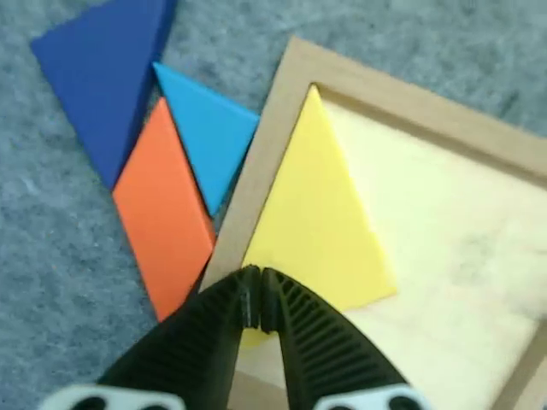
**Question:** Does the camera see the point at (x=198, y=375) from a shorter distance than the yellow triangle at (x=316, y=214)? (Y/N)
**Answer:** Y.

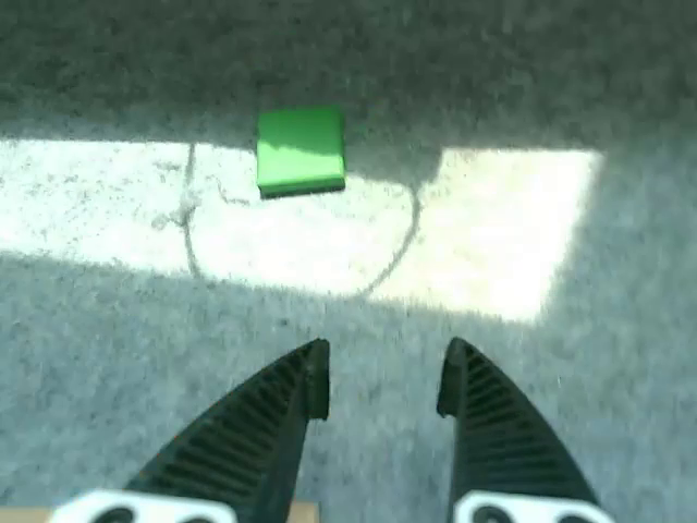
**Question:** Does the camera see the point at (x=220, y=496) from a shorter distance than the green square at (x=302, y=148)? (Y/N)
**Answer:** Y.

